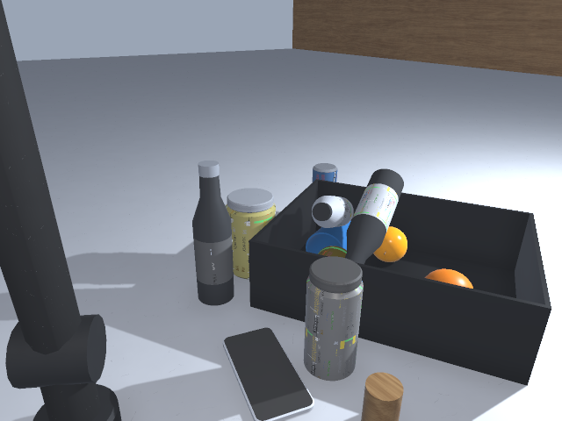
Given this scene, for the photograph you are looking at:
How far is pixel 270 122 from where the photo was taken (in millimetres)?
1915

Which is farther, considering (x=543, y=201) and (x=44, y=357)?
(x=543, y=201)

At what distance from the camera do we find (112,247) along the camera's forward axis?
886 mm

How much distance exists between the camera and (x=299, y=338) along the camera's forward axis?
2.116ft

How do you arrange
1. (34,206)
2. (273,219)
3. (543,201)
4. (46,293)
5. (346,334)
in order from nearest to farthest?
(34,206)
(46,293)
(346,334)
(273,219)
(543,201)

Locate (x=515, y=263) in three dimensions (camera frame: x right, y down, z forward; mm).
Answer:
(429, 97, 806)

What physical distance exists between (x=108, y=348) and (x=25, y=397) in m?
0.113

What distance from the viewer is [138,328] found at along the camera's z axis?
66.1 centimetres

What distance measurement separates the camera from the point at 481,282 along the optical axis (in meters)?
0.778

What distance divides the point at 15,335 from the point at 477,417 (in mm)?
510

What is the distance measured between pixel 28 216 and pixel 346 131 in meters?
1.541

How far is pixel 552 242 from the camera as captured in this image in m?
0.926

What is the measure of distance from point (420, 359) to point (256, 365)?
0.225m

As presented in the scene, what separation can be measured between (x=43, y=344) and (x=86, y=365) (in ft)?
0.142

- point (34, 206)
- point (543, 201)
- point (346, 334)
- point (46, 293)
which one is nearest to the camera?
point (34, 206)

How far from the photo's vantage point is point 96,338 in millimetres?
447

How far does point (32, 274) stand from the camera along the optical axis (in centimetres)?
37.4

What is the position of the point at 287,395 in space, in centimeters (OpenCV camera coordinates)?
(0.8, 22.5, 53.8)

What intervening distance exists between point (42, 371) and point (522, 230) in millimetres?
754

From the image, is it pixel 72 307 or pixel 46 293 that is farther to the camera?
pixel 72 307

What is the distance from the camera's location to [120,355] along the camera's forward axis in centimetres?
60.8

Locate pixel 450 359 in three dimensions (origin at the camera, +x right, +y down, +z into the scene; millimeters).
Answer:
(229, 201, 598)
